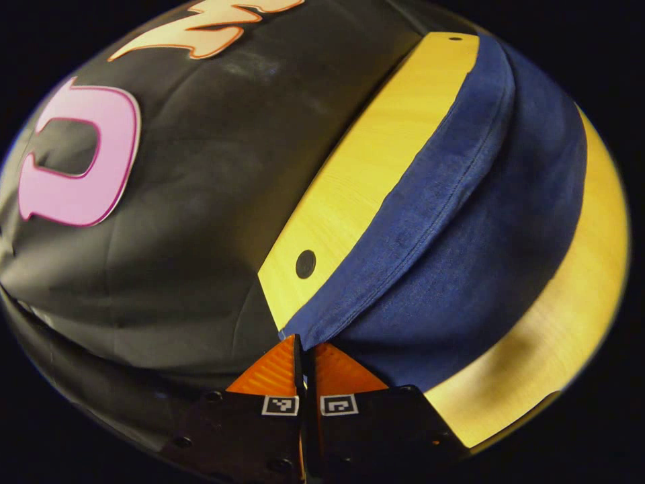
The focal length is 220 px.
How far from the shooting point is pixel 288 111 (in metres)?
0.34

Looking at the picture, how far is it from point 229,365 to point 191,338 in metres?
0.18

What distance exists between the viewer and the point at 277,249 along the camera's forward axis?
1.792ft

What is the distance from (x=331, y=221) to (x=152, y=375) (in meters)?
0.74

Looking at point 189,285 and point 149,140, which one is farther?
point 189,285

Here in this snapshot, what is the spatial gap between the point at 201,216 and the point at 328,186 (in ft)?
0.91

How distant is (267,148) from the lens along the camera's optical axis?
0.38 metres

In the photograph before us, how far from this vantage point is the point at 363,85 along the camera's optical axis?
1.210ft

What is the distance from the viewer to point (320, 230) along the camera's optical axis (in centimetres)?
43.2

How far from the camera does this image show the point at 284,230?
541 millimetres

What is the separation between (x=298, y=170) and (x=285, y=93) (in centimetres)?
20.1

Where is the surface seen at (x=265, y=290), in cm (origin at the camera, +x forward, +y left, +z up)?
(52.9, 14.8, -14.2)

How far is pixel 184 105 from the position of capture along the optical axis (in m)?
0.22

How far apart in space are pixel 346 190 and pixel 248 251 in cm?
30.0

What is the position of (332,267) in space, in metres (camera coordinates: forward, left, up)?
(0.367, -0.017, -0.049)

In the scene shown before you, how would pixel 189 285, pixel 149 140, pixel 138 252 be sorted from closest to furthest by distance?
pixel 149 140 < pixel 138 252 < pixel 189 285

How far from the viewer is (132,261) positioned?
0.33 m

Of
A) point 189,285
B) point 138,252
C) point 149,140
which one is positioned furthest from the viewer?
point 189,285

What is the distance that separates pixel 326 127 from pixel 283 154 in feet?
0.41

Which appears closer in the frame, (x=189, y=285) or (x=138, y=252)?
(x=138, y=252)

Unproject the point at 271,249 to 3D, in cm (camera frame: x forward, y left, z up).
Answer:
(56.2, 13.5, -2.3)

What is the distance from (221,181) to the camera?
0.36 metres

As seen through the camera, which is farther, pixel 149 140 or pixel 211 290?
pixel 211 290
